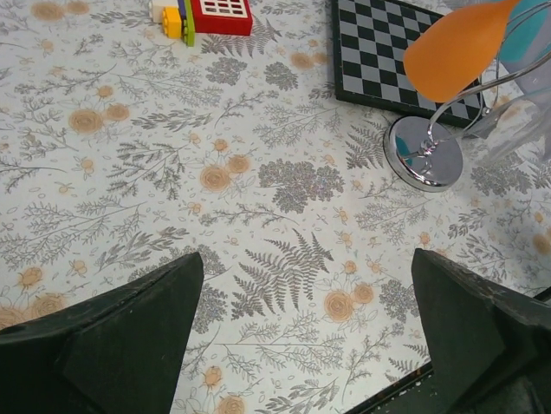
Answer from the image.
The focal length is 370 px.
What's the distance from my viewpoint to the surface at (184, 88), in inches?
About 22.6 in
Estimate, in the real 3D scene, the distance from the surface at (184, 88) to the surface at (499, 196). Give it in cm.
About 56.1 cm
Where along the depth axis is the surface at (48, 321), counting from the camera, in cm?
About 8.4 cm
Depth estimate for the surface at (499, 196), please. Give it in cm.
About 62.8 cm
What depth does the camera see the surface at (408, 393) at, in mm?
About 445 mm
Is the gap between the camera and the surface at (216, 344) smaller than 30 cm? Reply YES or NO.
NO
